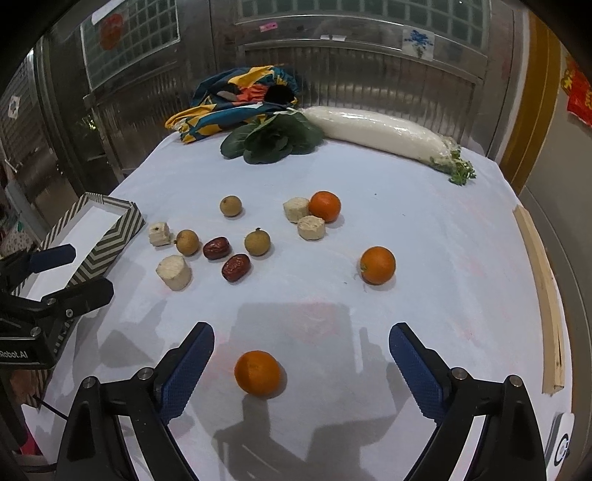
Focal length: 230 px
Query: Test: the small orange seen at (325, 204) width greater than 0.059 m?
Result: no
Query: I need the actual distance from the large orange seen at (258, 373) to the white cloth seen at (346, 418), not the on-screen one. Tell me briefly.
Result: It comes to 0.072 m.
